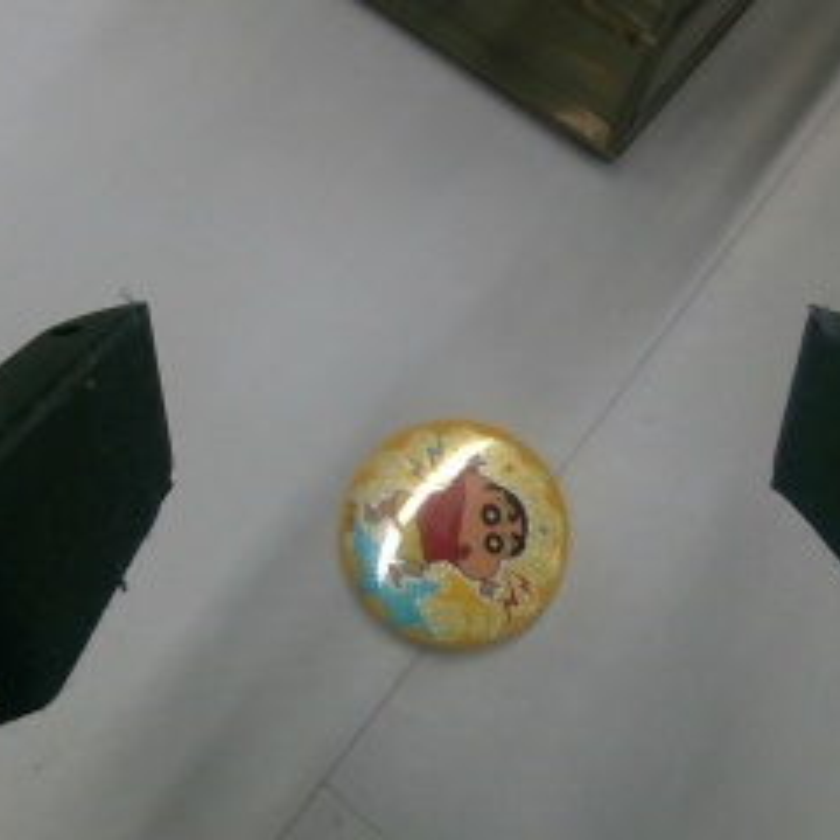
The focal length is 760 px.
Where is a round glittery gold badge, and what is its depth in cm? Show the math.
Location: (453, 512)
Edges: (341, 533), (565, 533)
Size in pixels = 565 − 341 = 224 px
Actual size ≈ 4.3 cm
Depth = focal length × actual size / size in pixels = 760 × 4.3 / 224 = 14.6 cm
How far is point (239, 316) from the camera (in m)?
0.162
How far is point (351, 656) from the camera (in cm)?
14.2
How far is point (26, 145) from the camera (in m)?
0.173
